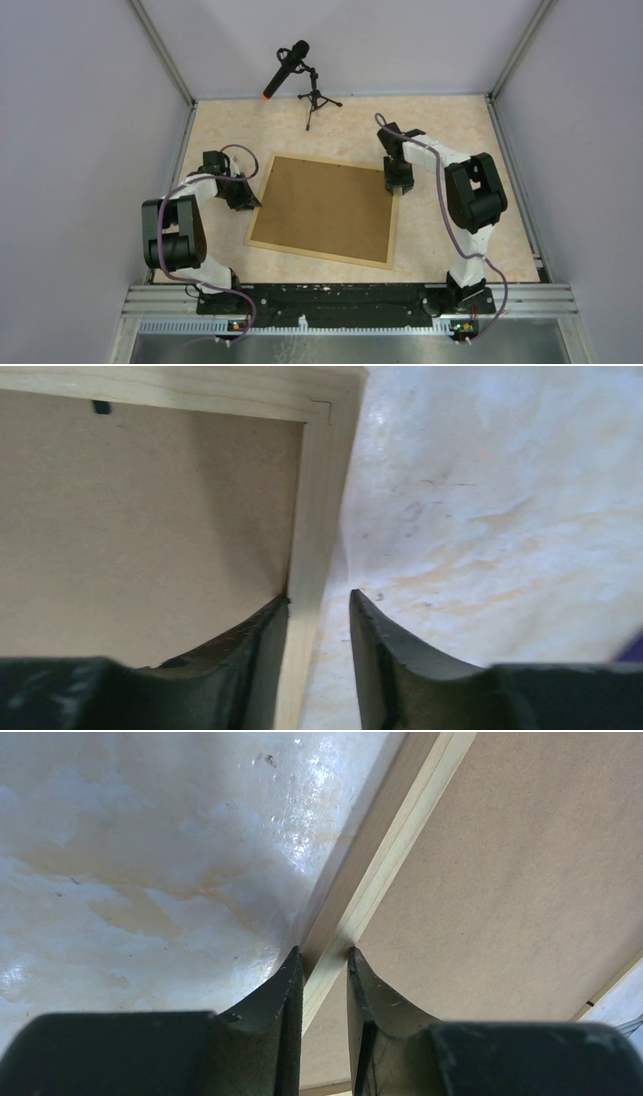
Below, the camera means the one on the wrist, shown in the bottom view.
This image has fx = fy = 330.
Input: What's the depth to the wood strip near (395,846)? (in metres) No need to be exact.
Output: 0.13 metres
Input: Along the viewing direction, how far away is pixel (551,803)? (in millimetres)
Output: 163 millimetres
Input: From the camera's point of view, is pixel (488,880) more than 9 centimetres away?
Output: yes
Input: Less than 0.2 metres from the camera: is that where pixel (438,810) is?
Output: yes
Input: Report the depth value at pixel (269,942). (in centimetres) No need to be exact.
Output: 14 centimetres
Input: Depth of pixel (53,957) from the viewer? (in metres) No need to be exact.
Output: 0.11 metres
